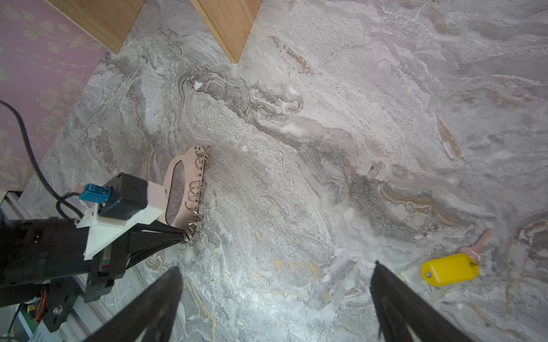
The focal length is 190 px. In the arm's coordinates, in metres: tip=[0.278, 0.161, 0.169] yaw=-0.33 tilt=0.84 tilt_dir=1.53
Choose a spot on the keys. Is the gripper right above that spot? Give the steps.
Keys: pixel (449, 269)
Where the gripper would land: (312, 252)
Offset right in the image: about 0.133 m
Offset up in the image: about -0.012 m
Image right, in the arm's axes = (cos(yaw), sin(yaw)) = (cos(-0.33), sin(-0.33)) = (0.946, -0.324)
Image up, in the arm's axes = (-sin(yaw), cos(yaw)) = (0.324, 0.946)
Move = offset right * image right + offset up * image up = 0.133 * (0.946, -0.324) + (-0.012) * (0.324, 0.946) = (0.122, -0.054) m
Goal = tip + move = (0.278, 0.161) + (0.122, -0.054) = (0.400, 0.107) m
Distance to move = sqrt(0.122^2 + (-0.054)^2) = 0.133 m
Lined up (within 0.02 m)? 0.133 >= 0.02, so no
